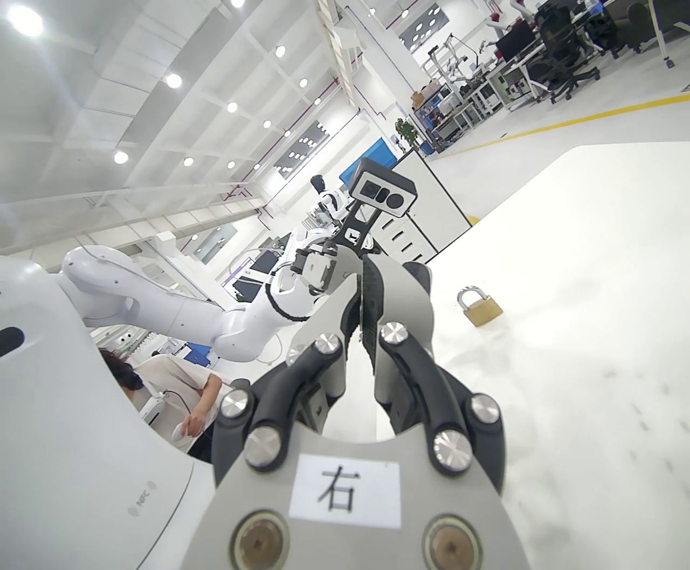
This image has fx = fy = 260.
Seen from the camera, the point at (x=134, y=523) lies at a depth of 254 millimetres.
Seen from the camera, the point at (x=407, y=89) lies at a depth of 4849 millimetres.
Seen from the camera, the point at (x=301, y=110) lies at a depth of 5686 millimetres.
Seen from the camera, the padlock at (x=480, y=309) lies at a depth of 357 millimetres.
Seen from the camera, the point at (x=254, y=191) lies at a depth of 6022 millimetres.
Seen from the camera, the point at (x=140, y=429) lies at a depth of 337 millimetres.
